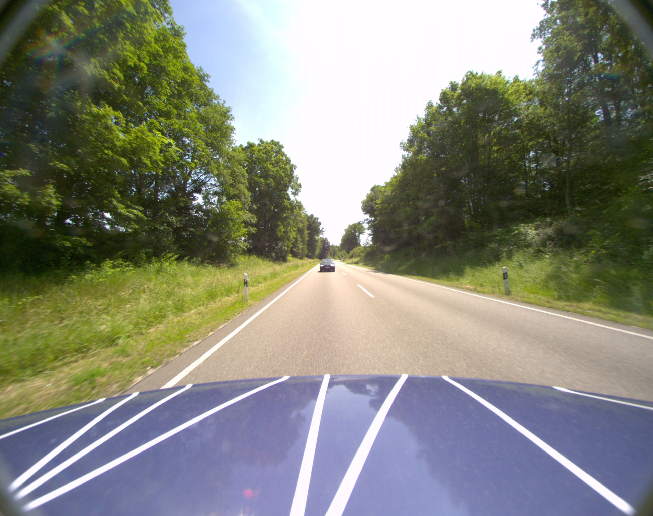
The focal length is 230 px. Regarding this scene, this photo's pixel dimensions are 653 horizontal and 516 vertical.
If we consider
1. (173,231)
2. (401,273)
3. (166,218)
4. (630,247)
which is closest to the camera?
(630,247)

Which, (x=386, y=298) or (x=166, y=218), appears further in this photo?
(x=166, y=218)

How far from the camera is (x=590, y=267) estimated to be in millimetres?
9944

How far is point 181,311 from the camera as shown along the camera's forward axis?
699 centimetres

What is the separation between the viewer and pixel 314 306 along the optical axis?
26.4ft

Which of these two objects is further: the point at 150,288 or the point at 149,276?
the point at 149,276

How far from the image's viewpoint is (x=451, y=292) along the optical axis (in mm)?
9963

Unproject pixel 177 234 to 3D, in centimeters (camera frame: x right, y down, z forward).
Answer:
(-1068, -184, 1627)

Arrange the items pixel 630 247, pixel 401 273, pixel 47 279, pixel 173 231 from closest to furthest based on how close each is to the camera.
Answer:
pixel 47 279
pixel 630 247
pixel 173 231
pixel 401 273

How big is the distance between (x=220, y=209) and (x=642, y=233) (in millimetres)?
24050

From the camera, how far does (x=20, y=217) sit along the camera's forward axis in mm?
7875

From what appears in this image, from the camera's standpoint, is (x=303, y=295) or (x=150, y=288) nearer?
(x=150, y=288)

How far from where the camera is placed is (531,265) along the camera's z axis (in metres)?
12.8

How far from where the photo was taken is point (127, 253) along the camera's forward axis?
11.8 m

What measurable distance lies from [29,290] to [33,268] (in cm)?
274

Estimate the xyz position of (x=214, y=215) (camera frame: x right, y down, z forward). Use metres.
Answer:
(-8.33, -3.30, 16.79)

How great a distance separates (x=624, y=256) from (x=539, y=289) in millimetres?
3160

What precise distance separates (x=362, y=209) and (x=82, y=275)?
6733 centimetres

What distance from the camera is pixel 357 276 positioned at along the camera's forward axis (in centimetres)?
1956

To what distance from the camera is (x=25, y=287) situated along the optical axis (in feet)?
21.0

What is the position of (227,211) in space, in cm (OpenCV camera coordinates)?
(-785, -387, 1793)

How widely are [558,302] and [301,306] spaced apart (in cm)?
869

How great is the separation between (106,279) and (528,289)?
55.1ft
